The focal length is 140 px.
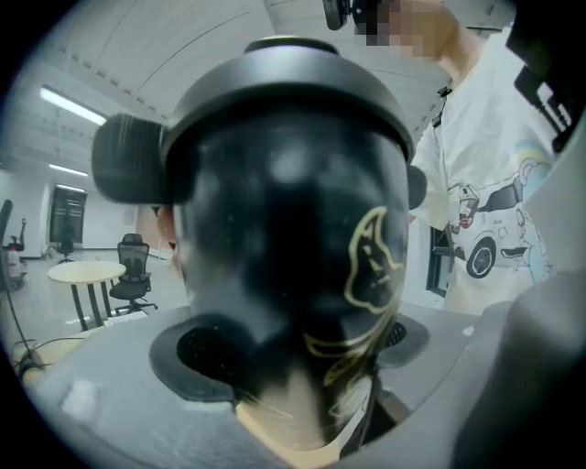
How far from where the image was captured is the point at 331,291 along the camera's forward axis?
99 millimetres

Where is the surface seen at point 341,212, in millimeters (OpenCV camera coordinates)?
(34, -15, 97)

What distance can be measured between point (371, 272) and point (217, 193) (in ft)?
0.46

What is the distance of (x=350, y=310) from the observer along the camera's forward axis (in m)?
0.10

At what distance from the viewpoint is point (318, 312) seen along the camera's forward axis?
3.87 inches

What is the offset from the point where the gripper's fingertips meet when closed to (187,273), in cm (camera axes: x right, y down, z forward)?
(-11.4, -1.3, 0.3)

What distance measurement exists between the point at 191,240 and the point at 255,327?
93 mm

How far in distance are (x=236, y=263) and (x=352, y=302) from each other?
3.81 inches

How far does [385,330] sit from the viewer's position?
110 millimetres

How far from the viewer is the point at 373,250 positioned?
0.10m

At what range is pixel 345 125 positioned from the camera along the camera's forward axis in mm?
96

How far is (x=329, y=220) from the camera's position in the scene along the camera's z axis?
96 mm

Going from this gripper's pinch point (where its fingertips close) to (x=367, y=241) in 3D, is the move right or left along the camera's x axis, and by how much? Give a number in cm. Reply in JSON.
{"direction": "right", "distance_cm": 4.9}

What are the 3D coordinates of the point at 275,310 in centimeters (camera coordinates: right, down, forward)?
(-1.5, 6.1, 9.8)

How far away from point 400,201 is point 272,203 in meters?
0.12

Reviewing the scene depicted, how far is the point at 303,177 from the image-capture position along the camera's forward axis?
0.312ft

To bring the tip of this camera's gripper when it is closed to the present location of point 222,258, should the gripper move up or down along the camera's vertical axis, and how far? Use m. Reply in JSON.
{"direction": "up", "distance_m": 0.033}

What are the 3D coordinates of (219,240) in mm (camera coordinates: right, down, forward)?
(-58, 6, 98)

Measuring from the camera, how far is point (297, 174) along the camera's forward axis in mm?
95

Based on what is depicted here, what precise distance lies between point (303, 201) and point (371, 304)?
0.346 feet

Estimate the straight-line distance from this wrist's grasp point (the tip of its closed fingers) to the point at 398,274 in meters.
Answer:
0.09
